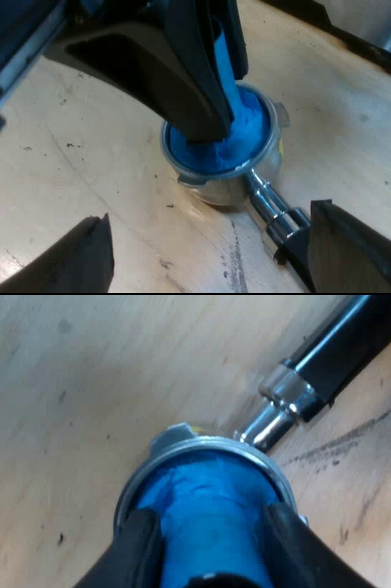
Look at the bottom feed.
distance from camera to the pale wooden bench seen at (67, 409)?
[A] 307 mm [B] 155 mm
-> [B]
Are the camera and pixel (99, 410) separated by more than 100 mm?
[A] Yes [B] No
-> [A]
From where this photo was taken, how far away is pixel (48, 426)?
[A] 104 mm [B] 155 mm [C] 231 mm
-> [B]
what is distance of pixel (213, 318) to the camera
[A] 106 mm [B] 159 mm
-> [B]
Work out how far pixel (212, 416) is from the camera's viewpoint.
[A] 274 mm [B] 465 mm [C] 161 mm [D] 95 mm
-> [C]
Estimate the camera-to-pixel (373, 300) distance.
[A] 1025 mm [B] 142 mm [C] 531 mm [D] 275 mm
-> [B]
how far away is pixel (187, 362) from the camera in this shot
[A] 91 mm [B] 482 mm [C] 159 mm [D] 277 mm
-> [C]
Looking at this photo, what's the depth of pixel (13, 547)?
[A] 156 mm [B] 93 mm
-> [A]
